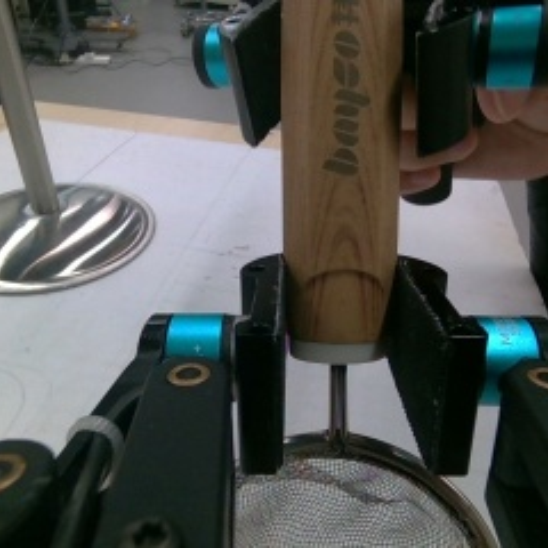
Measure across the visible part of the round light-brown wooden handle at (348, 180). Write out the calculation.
Real span ≈ 2.4 cm
Opposite edges: (283, 179), (397, 182)
Apparent span = sqrt((397 - 283)^2 + (182 - 179)^2) = 114 px
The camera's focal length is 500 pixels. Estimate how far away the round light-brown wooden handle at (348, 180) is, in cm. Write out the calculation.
Distance from the camera = focal length * real span / apparent span = 500 * 2.4 / 114 = 10.5 cm
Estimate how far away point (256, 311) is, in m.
0.084
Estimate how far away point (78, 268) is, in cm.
32.5
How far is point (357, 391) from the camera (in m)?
0.263
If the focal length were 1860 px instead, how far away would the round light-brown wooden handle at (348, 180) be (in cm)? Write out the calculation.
Distance from the camera = focal length * real span / apparent span = 1860 * 2.4 / 114 = 39.2 cm
